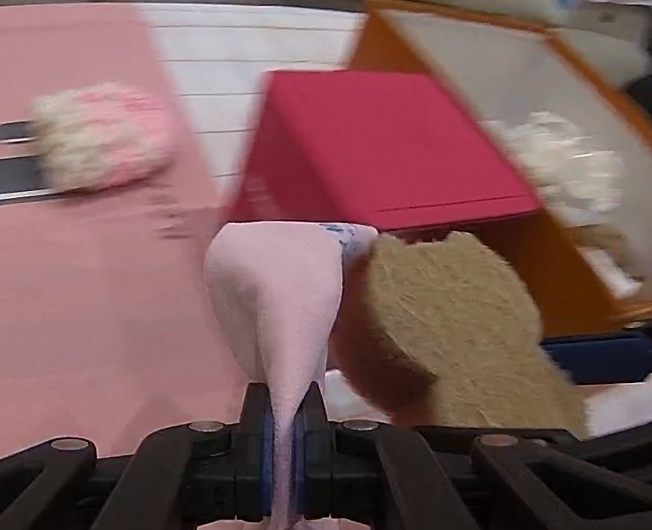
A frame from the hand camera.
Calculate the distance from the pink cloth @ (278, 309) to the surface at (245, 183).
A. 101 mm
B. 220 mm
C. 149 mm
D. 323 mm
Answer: B
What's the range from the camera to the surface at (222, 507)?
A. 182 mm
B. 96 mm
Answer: B
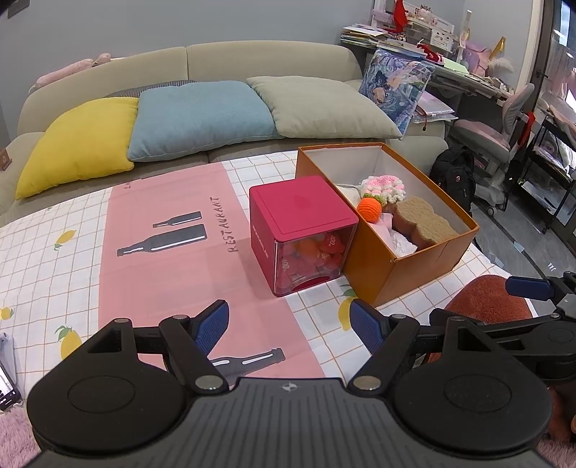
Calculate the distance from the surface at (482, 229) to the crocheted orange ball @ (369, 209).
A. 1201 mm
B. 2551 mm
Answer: A
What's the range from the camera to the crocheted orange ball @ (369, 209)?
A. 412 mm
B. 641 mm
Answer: A
